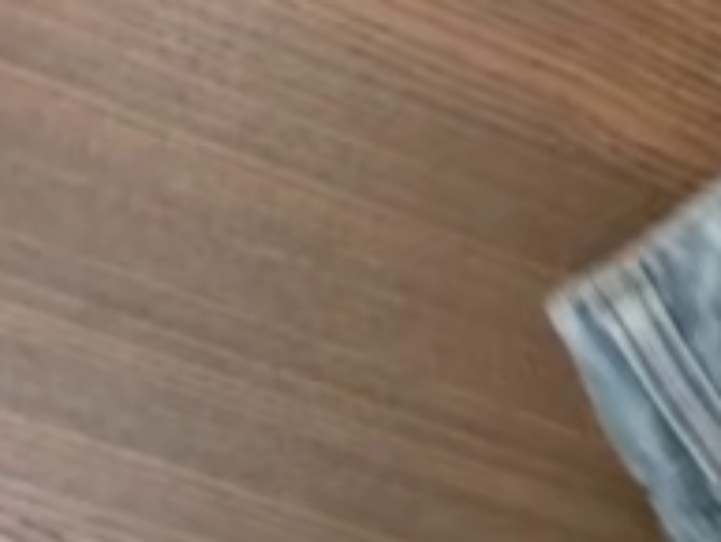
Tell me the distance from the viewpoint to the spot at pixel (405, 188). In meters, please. roughly 0.253 m
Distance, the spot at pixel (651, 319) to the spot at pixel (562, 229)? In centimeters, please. roughly 2.7 cm
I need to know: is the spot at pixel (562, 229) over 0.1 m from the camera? yes
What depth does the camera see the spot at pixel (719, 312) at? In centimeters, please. roughly 24.5 cm
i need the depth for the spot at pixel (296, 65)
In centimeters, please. roughly 25.3 cm
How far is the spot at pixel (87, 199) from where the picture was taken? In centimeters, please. roughly 26.6 cm
